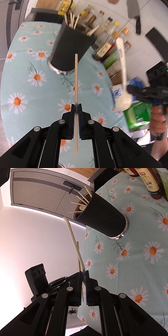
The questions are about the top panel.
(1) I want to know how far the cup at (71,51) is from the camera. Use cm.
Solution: 20.5
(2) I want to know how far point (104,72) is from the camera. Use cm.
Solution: 42.2
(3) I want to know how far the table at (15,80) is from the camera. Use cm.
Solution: 17.5
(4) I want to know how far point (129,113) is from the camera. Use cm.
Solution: 33.9
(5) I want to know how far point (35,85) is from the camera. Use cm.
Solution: 20.7
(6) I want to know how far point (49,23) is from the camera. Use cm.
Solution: 42.6
